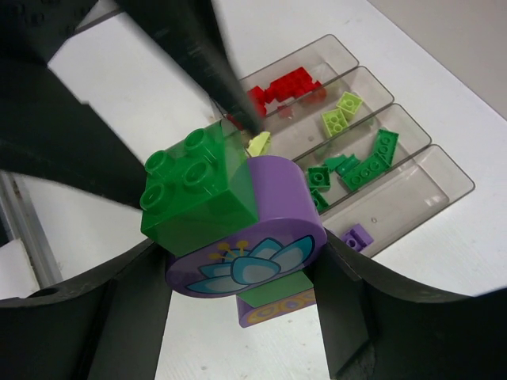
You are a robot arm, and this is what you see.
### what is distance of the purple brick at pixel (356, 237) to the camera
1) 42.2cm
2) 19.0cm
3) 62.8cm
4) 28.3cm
1)

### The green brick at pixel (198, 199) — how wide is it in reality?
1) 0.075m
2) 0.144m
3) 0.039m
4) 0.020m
3)

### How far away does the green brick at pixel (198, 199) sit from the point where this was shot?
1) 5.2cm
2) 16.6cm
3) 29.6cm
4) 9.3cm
4)

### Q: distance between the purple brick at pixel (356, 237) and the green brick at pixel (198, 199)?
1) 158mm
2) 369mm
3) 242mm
2)

